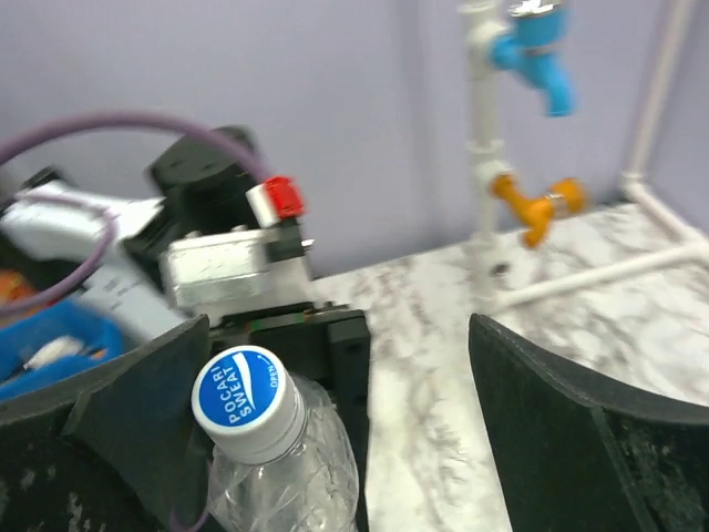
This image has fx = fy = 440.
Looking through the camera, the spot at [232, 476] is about 13.6 centimetres away.
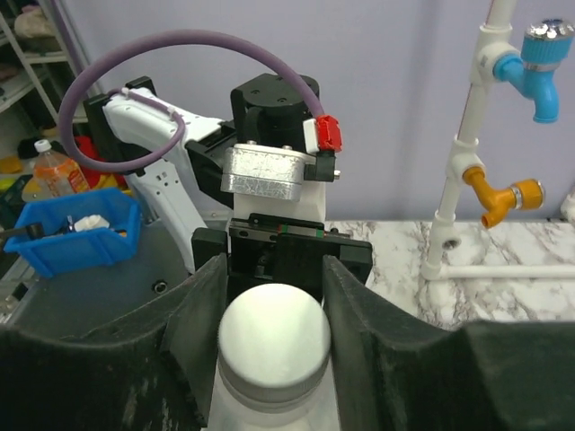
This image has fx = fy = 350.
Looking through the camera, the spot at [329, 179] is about 18.6 centimetres away.
